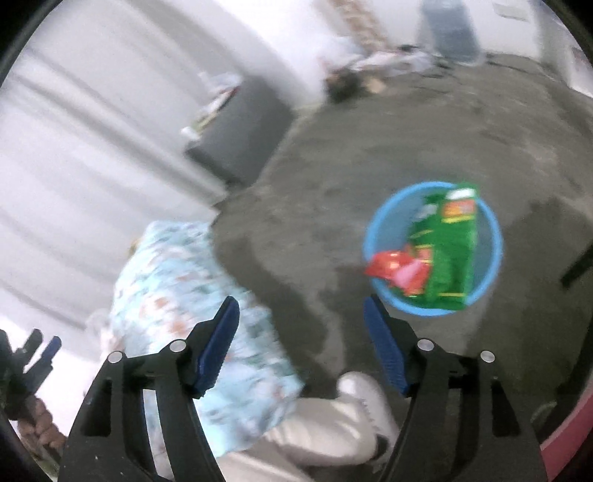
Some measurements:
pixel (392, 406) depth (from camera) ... 415 mm.
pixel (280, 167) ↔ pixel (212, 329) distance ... 1143 mm.
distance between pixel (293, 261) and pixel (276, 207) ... 315 mm.
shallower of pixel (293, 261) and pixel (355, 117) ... Pixel (293, 261).
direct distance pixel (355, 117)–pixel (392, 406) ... 1108 mm.
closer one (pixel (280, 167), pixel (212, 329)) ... Pixel (212, 329).
